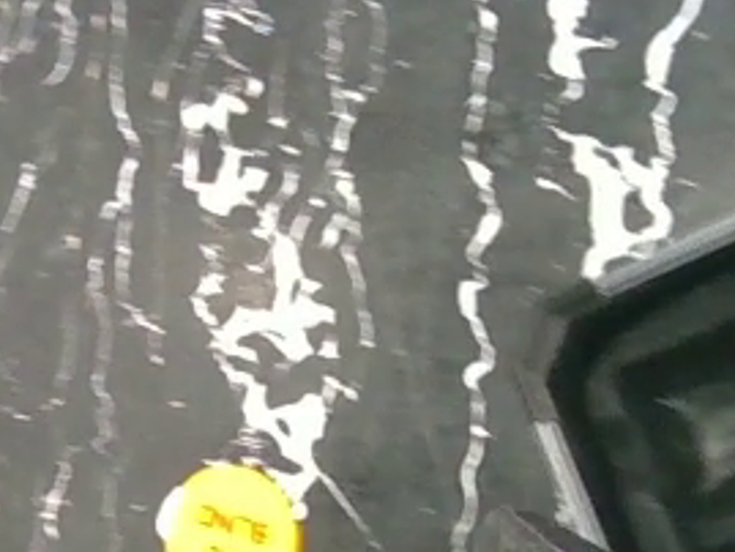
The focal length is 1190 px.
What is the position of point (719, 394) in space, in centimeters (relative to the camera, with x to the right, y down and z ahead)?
(8.3, 2.9, 30.2)

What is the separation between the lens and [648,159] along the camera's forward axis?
33.6cm

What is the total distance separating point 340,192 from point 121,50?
10.9cm

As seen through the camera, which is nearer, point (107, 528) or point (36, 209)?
point (107, 528)

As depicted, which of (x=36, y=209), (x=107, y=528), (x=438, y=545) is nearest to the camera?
(x=438, y=545)

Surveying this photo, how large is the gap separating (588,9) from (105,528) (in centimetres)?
22.7

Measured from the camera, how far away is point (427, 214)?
363mm

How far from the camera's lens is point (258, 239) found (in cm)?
39.0

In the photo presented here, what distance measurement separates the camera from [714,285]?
0.939ft

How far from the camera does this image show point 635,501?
0.284 meters

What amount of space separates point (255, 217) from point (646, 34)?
129 mm

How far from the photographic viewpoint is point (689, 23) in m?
0.336

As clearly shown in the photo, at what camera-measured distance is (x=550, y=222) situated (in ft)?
1.134

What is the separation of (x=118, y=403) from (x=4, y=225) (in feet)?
0.297

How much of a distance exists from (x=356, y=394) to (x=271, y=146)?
0.088 meters

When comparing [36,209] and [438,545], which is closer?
[438,545]

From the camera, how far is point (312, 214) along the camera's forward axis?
0.382m

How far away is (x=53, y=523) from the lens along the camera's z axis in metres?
0.415

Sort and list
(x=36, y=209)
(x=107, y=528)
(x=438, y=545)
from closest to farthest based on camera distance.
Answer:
(x=438, y=545), (x=107, y=528), (x=36, y=209)

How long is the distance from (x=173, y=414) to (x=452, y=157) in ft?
0.412

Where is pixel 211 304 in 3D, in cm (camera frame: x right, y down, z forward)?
(-5.3, 1.0, 39.5)

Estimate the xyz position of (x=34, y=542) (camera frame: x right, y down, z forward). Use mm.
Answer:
(-123, 98, 417)
